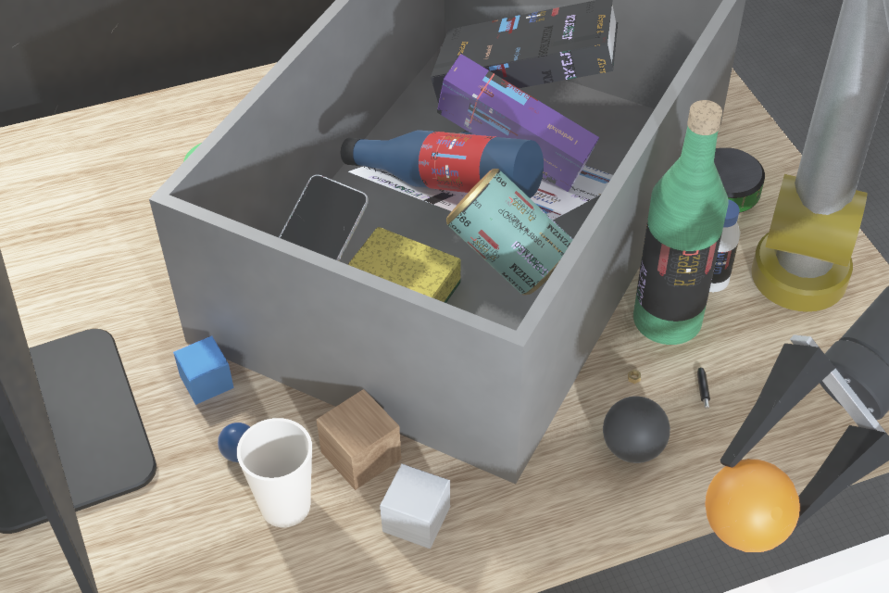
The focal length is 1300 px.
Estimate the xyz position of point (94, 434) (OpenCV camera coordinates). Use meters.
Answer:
(-0.358, 0.141, 1.335)

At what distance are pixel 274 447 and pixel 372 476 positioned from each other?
0.110m

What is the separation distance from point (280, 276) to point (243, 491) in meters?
0.225

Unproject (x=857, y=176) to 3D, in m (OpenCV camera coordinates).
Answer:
(0.426, -0.124, 1.347)

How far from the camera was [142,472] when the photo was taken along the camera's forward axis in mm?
1305

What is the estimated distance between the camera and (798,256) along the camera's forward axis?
1411 millimetres

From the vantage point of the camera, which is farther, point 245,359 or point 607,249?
point 245,359

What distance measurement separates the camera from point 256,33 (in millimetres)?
1758

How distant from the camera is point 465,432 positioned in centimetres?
127.9

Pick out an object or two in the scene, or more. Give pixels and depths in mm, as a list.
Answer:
- plug [703,387]: 1366 mm
- bottle [682,236]: 1288 mm

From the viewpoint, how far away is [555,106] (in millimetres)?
1668

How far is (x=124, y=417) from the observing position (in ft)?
4.425

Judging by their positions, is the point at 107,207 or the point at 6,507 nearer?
the point at 6,507

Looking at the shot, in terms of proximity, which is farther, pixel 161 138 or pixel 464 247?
pixel 161 138

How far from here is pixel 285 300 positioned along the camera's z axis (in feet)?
4.163

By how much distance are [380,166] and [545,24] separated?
0.270 m

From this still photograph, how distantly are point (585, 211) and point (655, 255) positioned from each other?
0.228 metres

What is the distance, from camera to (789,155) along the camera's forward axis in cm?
160.8
